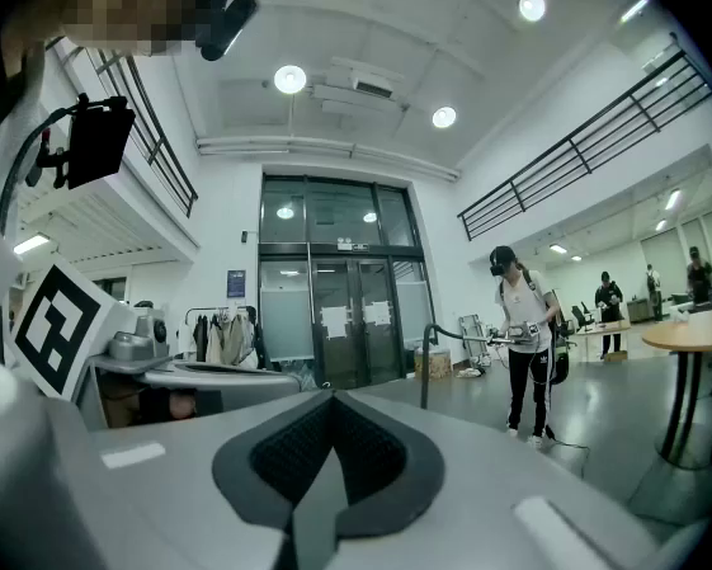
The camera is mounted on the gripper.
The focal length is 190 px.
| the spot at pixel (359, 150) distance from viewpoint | 357.5cm |
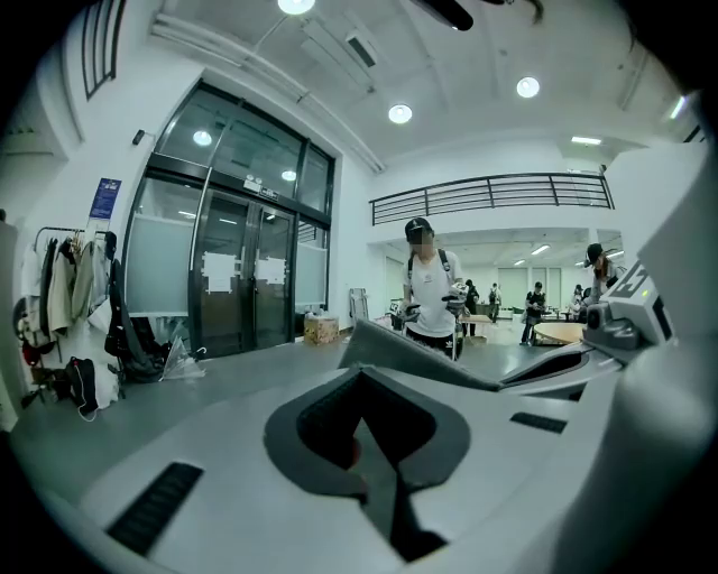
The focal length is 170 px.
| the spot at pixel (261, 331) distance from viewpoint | 248.8cm |
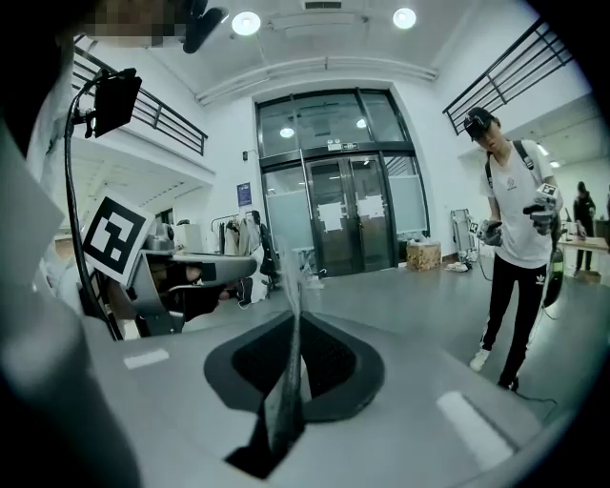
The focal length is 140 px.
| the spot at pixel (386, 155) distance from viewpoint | 252.7cm |
